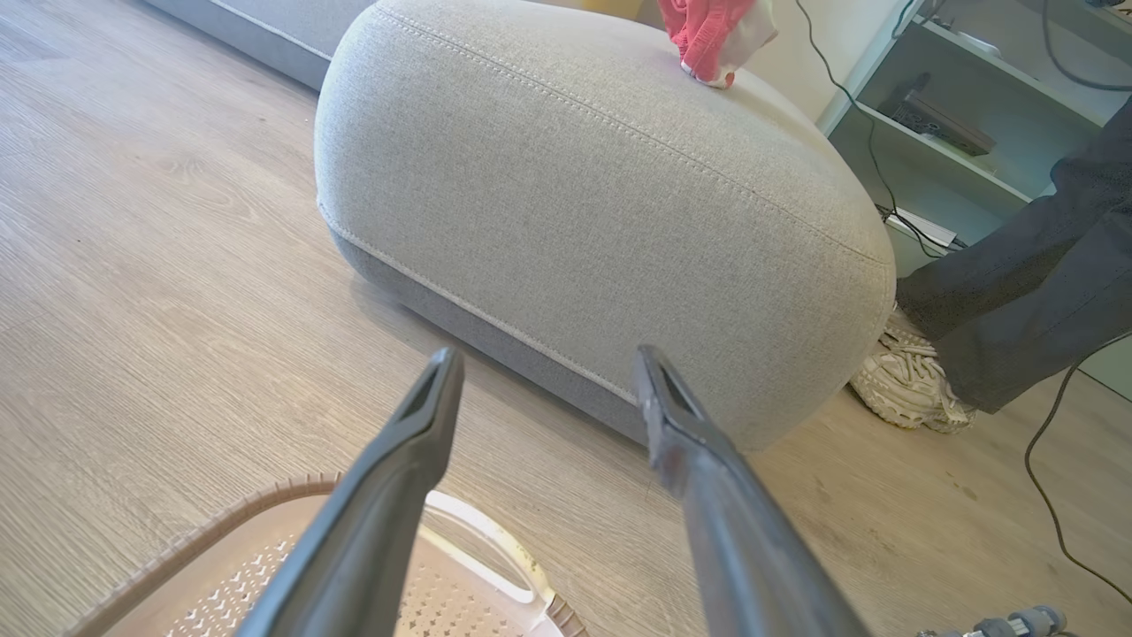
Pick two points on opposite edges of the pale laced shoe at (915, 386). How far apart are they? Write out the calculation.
True span ≈ 14.6 cm
Edge pixels: (885, 421), (938, 362)
Apparent span = sqrt((938 - 885)^2 + (421 - 362)^2) = 79 px
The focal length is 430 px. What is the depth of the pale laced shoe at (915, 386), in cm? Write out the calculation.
Depth = focal length * true span / apparent span = 430 * 14.6 / 79 = 79.5 cm
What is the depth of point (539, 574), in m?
0.238
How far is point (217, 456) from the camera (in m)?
0.372
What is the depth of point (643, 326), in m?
0.385
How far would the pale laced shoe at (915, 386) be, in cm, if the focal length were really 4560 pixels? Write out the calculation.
Depth = focal length * true span / apparent span = 4560 * 14.6 / 79 = 842.7 cm
